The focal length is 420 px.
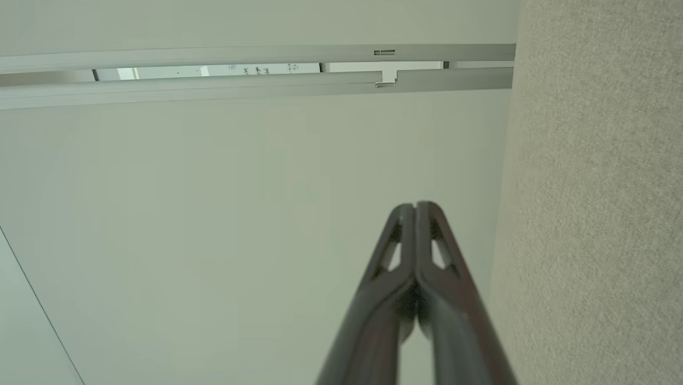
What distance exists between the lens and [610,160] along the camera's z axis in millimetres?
208

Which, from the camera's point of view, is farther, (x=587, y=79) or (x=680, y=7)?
(x=587, y=79)

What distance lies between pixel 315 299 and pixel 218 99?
461mm

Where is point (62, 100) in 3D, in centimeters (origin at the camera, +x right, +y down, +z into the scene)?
(-44.5, -14.8, 73.0)

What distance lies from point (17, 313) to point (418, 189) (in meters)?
0.87

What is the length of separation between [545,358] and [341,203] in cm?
54.0

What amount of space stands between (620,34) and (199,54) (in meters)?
0.62

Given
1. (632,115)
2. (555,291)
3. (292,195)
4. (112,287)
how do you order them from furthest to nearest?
1. (112,287)
2. (292,195)
3. (555,291)
4. (632,115)

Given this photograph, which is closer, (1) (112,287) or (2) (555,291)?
(2) (555,291)

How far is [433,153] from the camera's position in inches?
30.27

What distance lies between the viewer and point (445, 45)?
682mm

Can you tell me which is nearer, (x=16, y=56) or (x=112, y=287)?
(x=16, y=56)

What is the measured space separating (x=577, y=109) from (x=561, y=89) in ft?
0.09

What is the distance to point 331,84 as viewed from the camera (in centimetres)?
70.8

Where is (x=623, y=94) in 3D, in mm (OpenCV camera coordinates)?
(142, -49, 194)

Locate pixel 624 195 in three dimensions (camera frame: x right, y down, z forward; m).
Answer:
(0.143, 0.002, 0.197)

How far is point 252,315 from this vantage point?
95.9 cm

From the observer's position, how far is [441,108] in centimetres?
73.0

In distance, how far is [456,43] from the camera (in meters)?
0.68

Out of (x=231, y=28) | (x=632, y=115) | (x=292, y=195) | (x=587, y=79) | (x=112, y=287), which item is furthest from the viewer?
(x=112, y=287)

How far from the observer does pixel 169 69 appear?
0.70m

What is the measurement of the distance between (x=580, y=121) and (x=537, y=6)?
12.7 cm

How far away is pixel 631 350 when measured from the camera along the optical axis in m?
0.20
